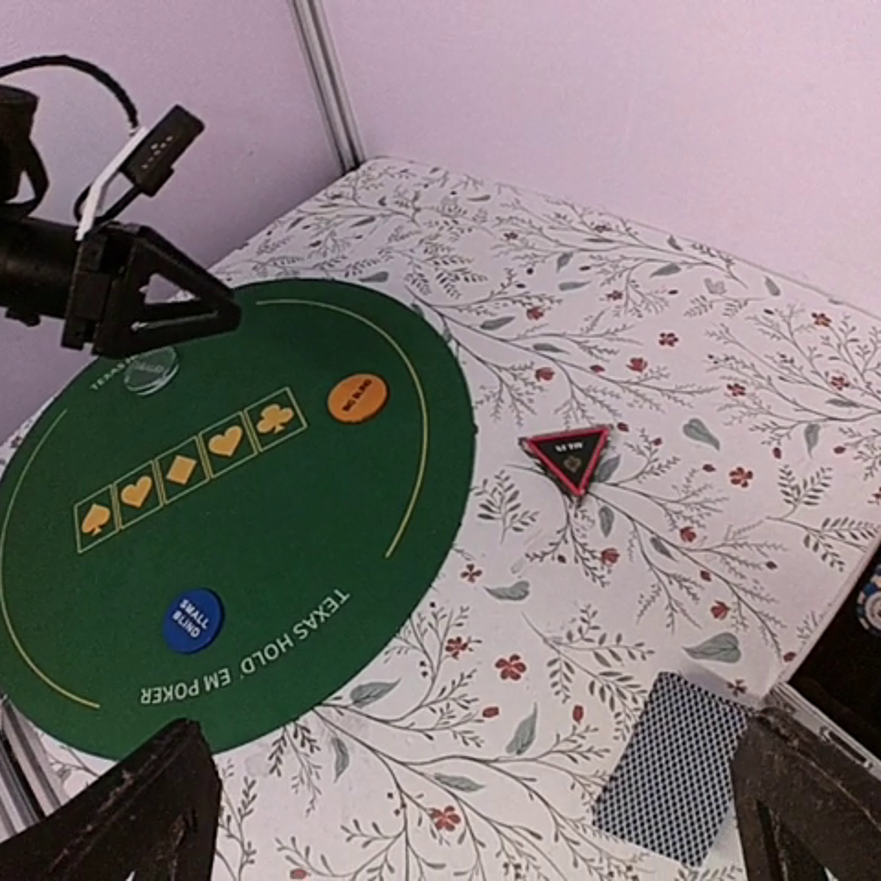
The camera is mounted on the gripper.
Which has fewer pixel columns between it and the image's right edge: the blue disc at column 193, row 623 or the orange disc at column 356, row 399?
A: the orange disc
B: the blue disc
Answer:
A
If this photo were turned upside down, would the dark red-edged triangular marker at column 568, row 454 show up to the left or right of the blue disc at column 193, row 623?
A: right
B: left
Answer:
B
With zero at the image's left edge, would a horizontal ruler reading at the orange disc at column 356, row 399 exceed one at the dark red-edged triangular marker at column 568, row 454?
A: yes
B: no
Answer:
B
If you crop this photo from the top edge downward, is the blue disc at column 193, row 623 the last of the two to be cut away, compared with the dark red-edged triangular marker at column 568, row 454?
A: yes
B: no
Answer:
A
